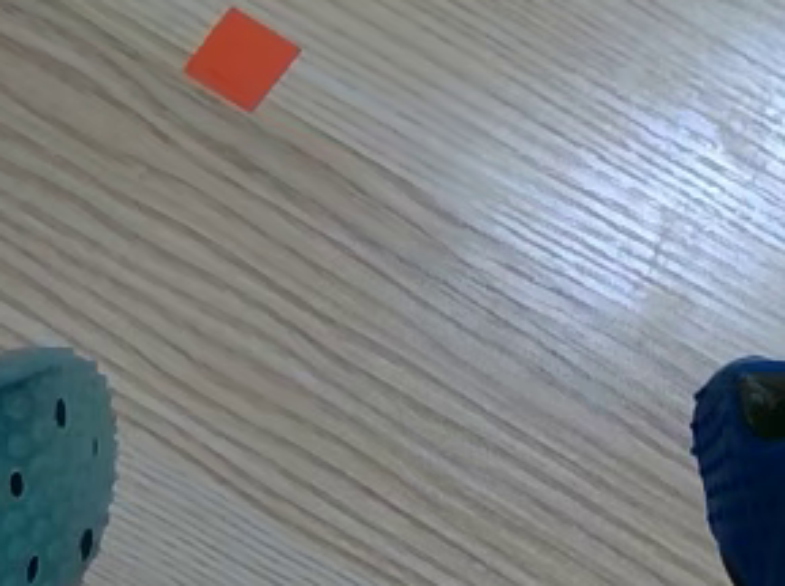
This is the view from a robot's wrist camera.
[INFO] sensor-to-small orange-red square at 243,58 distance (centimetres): 25
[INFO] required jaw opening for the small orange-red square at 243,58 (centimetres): 2
